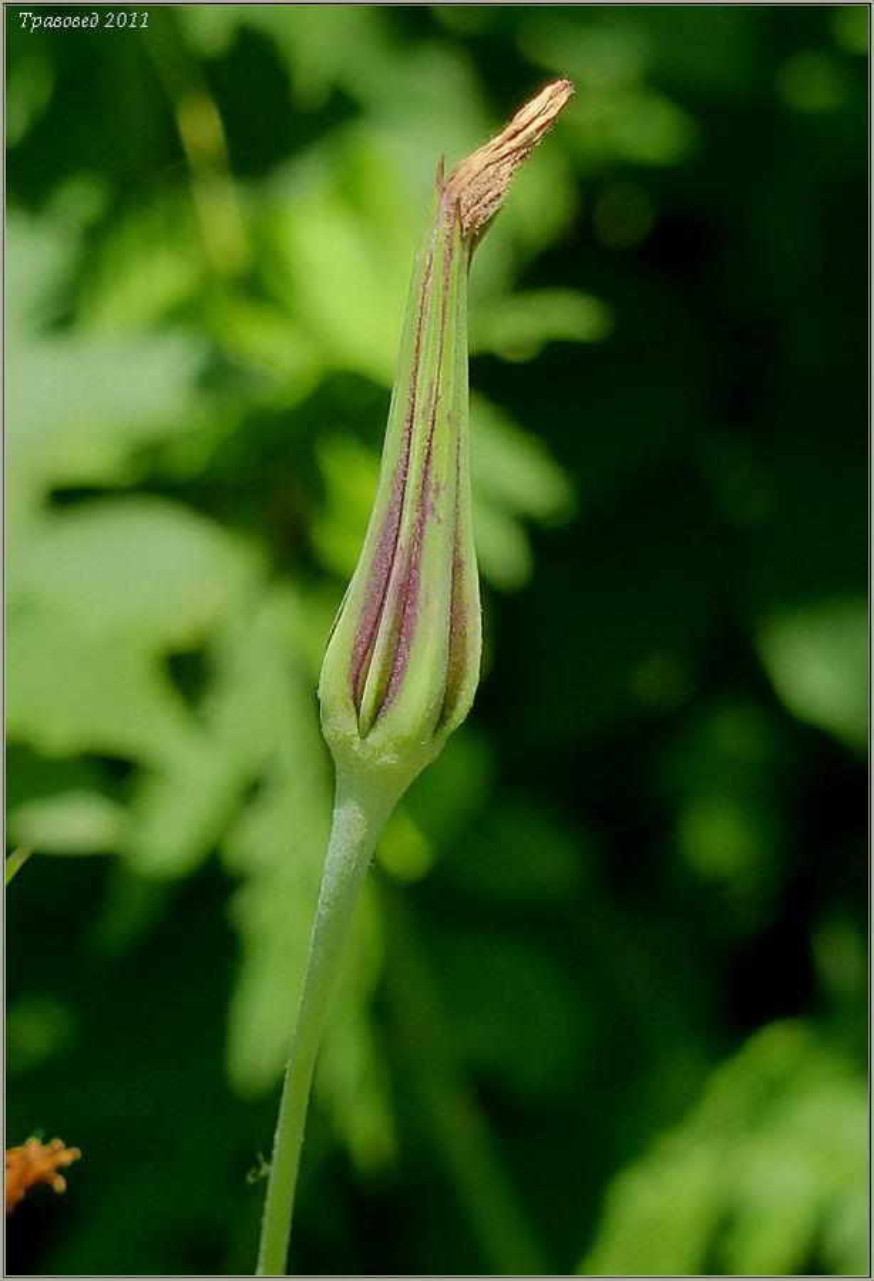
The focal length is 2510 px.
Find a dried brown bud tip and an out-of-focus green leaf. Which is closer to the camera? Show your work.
Dried brown bud tip: at (503, 158), depth ~ 14.2 cm
Out-of-focus green leaf: at (538, 322), depth ~ 29.6 cm
Depths: 14.2 < 29.6
Closer: dried brown bud tip
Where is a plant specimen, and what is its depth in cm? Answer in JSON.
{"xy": [403, 601], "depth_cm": 14.7}
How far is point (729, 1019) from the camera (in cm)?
37.6
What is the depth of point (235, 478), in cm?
29.9
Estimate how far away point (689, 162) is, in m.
0.36
